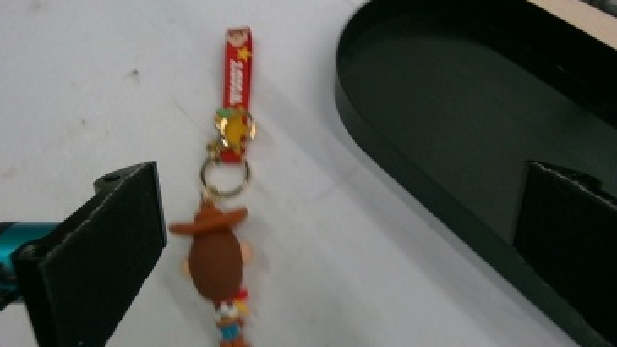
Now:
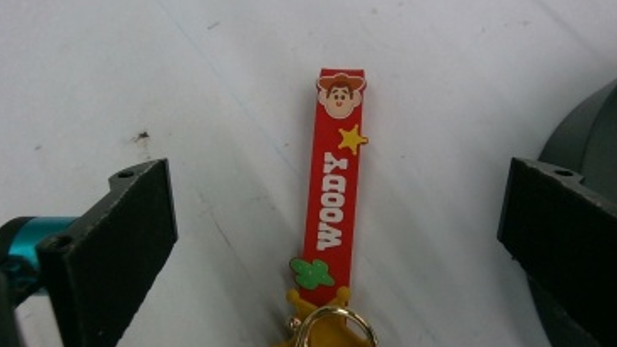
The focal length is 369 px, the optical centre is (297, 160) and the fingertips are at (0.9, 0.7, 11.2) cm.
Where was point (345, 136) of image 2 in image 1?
[240, 53]
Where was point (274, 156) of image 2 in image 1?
[206, 73]
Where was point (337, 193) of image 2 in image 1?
[238, 79]
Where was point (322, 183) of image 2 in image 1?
[230, 74]
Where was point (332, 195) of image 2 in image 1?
[236, 79]
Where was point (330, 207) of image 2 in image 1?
[235, 85]
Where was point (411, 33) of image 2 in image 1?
[276, 14]
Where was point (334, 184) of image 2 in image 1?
[237, 75]
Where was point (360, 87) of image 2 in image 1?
[248, 32]
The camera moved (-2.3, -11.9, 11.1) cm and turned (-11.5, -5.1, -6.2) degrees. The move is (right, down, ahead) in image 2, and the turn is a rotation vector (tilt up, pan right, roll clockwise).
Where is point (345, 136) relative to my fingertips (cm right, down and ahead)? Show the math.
Same point in image 1: (240, 53)
Lens distortion: small
Without the rotation = (240, 53) rotated by (11.5, 5.1, 6.2) degrees = (287, -36)
Disparity in y = -36 - 136 = -172 px
Pixels from centre = -36 - 160 = -196 px
Depth = (focal length * move down - pixels from centre * move ahead) / disparity = (369 * (-11.9) - (-196) * 11.1) / (-172) = (-4391.1 - (-2175.6)) / (-172) = -2215.5 / (-172) = 12.9 cm
Right of the camera = (x - centre x) * depth / focal length = (345 - 297) * 12.9 / 369 = 1.7 cm
Down from the camera = (y - centre y) * depth / focal length = (136 - 160) * 12.9 / 369 = -0.8 cm
From the fingertips = (right, down, depth) - fingertips = (1.7, -0.8, 12.9) - (0.9, 0.7, 11.2) = (0.8, -1.5, 1.7) cm
Would the fingertips close on that exact spot? no
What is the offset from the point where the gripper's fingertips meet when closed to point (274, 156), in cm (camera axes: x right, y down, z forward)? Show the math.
Same point in image 1: (206, 73)
Lens distortion: small
Without the rotation = (206, 73) rotated by (11.5, 5.1, 6.2) degrees = (249, -16)
Disparity in y = -16 - 156 = -172 px
Pixels from centre = -16 - 160 = -176 px
Depth = (focal length * move down - pixels from centre * move ahead) / disparity = (369 * (-11.9) - (-176) * 11.1) / (-172) = (-4391.1 - (-1953.6)) / (-172) = -2437.5 / (-172) = 14.2 cm
Right of the camera = (x - centre x) * depth / focal length = (274 - 297) * 14.2 / 369 = -0.9 cm
Down from the camera = (y - centre y) * depth / focal length = (156 - 160) * 14.2 / 369 = -0.2 cm
From the fingertips = (right, down, depth) - fingertips = (-0.9, -0.2, 14.2) - (0.9, 0.7, 11.2) = (-1.8, -0.9, 3.0) cm
Would the fingertips close on that exact spot? no
